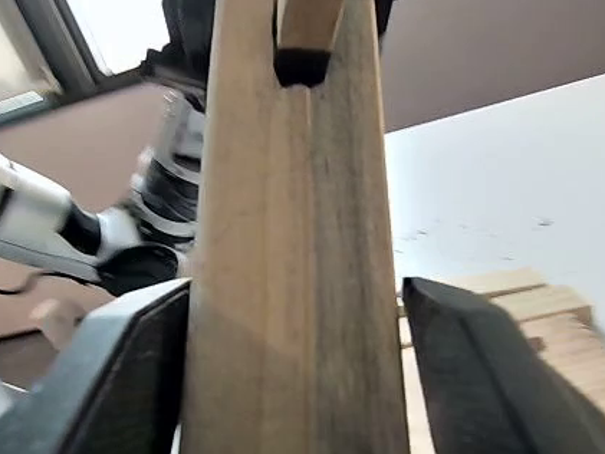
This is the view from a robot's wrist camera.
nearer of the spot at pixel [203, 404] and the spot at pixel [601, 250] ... the spot at pixel [203, 404]
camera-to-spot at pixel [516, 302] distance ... 339 mm
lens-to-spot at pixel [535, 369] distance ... 60 mm
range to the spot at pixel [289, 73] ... 103 mm
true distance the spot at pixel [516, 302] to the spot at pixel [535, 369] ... 313 mm
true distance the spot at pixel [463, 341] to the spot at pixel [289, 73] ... 70 mm
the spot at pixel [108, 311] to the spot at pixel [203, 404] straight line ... 24 mm
